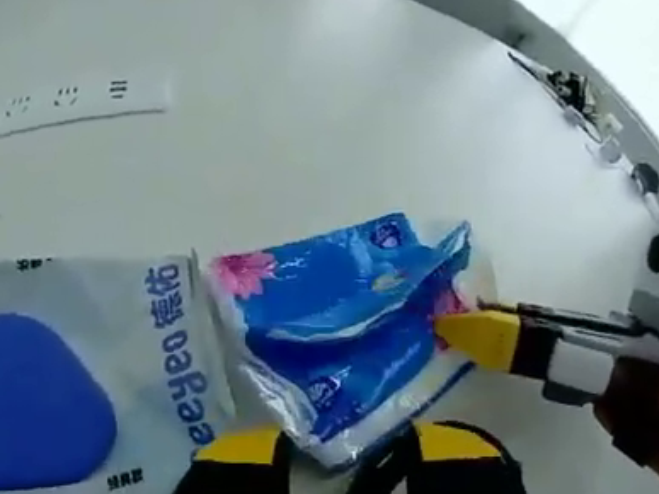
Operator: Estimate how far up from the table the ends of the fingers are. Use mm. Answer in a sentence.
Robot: I'd estimate 38 mm.
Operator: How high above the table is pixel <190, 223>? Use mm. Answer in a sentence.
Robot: Its height is 0 mm.
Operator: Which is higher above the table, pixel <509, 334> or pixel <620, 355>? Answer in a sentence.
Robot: It's pixel <620, 355>.
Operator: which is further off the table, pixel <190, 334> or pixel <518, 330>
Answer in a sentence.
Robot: It's pixel <518, 330>.
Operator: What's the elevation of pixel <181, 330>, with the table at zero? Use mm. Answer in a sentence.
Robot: Its height is 19 mm.
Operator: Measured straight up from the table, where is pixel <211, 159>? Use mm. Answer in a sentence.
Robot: It's 0 mm up.
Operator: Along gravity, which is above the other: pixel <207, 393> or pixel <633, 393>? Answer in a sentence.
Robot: It's pixel <633, 393>.
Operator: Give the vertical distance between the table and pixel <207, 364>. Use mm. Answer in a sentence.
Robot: It's 23 mm up.
